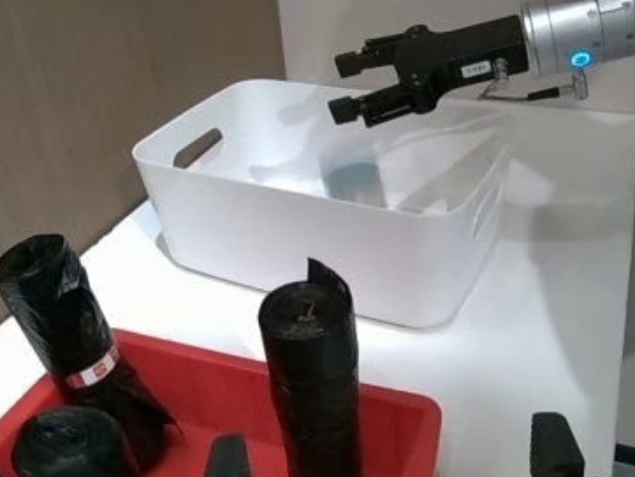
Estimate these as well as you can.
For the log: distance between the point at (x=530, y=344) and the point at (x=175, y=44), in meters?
approximately 0.495 m

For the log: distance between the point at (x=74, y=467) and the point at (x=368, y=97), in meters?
approximately 0.329 m

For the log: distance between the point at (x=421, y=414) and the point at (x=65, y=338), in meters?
approximately 0.202 m

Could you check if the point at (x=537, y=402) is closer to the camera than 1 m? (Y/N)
Y

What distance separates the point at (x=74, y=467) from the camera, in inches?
approximately 10.4 in

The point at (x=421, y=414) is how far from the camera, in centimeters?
approximately 39.7 cm

